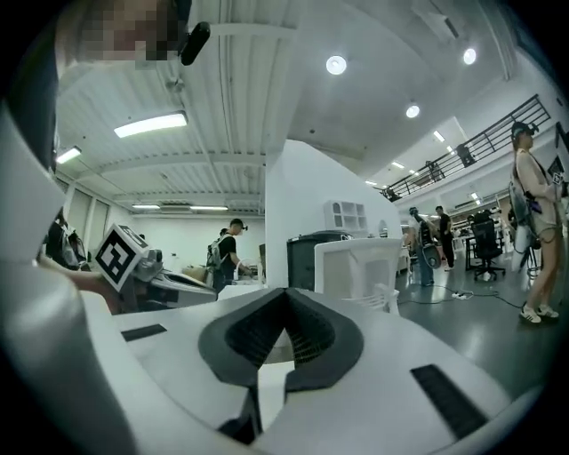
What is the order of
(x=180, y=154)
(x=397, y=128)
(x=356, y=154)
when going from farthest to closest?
(x=356, y=154)
(x=397, y=128)
(x=180, y=154)

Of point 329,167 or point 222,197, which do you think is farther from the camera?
point 222,197

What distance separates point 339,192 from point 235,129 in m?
2.465

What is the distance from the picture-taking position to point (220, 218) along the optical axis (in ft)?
15.045

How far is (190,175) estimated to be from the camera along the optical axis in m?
2.713

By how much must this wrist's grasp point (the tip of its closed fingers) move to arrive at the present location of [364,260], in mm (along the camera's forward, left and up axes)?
(479, -385, -127)

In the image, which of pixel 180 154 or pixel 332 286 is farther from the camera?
pixel 180 154

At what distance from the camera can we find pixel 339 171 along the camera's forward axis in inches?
125.80

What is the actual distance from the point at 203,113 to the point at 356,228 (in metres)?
3.381

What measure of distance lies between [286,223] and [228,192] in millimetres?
2766

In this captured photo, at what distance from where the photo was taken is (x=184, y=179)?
280.8 centimetres

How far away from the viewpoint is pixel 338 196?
2.937m

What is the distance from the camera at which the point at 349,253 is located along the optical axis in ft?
1.917

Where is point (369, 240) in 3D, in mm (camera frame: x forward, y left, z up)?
(548, -377, -76)

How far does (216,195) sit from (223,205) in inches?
15.75

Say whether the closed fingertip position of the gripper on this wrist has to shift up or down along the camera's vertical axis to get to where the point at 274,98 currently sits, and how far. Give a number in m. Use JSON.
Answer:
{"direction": "up", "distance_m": 1.486}

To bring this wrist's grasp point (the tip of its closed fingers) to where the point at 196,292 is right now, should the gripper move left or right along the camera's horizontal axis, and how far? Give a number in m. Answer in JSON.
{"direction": "left", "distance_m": 0.127}

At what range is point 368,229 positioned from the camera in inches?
116.16

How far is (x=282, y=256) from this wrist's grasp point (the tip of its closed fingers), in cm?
156.2

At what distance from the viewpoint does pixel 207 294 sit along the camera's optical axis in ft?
0.598

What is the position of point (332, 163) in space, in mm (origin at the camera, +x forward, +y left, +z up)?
(3225, -1229, 1566)

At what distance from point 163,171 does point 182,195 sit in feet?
3.956

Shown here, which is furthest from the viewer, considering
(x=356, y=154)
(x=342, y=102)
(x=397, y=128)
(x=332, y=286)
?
(x=356, y=154)

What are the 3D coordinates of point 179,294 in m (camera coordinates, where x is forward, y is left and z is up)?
(0.153, 0.154, -0.103)

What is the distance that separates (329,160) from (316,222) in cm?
179.1

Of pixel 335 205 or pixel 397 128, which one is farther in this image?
pixel 397 128

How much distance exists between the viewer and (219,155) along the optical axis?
7.028 feet
